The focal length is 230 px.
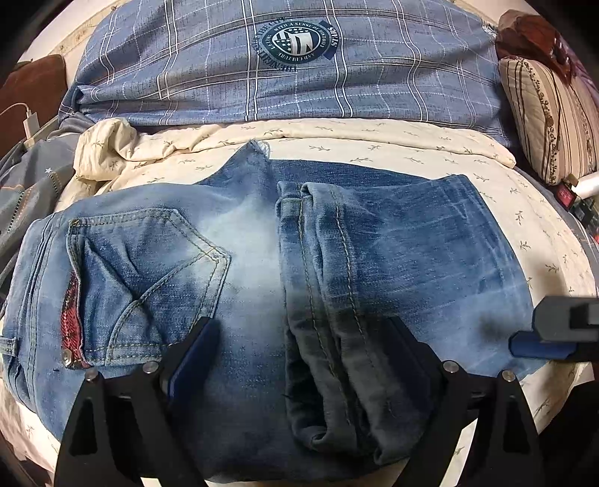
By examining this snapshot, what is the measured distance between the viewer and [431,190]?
160 mm

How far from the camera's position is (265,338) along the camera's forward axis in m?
0.107

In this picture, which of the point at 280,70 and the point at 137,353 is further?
the point at 280,70

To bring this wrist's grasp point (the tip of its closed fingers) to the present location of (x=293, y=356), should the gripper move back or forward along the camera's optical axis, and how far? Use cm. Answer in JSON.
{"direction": "back", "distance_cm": 3.1}

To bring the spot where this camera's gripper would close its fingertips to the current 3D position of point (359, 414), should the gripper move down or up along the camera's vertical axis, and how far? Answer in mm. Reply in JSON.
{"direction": "down", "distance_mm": 33}

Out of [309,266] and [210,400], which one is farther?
[309,266]

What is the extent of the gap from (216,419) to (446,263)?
0.519 feet

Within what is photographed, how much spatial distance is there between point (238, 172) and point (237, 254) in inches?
3.51

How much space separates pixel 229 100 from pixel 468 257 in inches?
16.11

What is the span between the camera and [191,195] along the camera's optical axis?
15.9 centimetres

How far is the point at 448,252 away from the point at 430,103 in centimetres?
39.1

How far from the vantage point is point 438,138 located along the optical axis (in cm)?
29.3

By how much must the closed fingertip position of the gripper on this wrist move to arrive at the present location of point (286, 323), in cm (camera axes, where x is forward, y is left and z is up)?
(-1.9, 0.6, 0.2)

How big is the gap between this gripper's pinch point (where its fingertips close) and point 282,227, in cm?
5.5

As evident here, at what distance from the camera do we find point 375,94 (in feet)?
1.076

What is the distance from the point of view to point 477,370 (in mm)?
88

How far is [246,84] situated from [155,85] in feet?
0.543

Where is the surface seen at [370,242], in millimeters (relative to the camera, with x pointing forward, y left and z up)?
(134, -43, 9)

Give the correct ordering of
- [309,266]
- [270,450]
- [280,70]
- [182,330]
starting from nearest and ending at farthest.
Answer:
[270,450] → [182,330] → [309,266] → [280,70]

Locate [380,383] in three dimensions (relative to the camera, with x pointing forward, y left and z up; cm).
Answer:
(8.2, -3.4, -5.3)

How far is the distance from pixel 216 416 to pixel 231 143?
12.55 inches

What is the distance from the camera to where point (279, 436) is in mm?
77

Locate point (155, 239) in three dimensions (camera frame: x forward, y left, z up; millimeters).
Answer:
(130, 94, 12)

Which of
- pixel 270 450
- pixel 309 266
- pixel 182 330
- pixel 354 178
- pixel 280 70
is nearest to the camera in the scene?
pixel 270 450

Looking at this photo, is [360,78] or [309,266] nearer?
[309,266]

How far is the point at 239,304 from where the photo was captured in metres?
0.118

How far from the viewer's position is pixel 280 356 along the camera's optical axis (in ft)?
0.333
